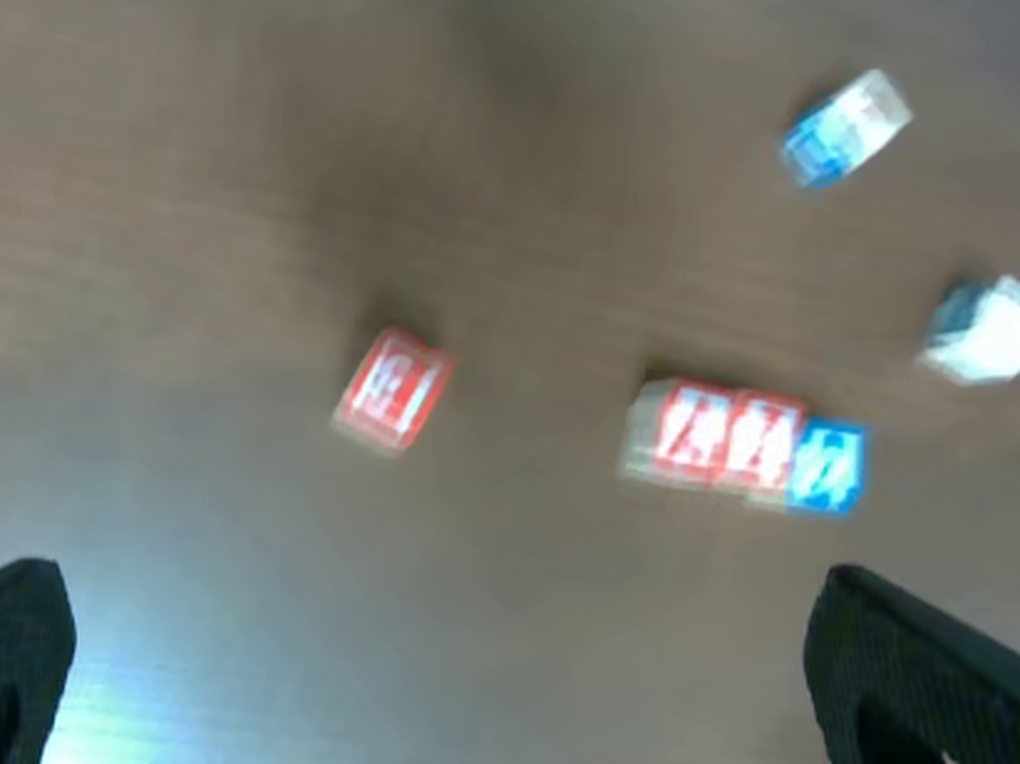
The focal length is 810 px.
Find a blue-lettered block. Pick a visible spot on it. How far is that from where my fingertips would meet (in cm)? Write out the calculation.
Where the fingertips would meet: at (426, 604), depth ≈ 9.5 cm
Blue-lettered block: at (832, 452), depth ≈ 33.3 cm
Forward = object depth - fingertip depth = 33.3 - 9.5 = 23.8 cm
Right of the fingertips ≈ 16.6 cm
Down from the fingertips ≈ 2.2 cm
Straight-line distance = √(forward² + right² + down²) = √(23.8² + 16.6² + 2.2²) = 29.1 cm
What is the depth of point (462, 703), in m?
0.317
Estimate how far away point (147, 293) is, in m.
0.316
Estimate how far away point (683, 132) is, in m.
0.377
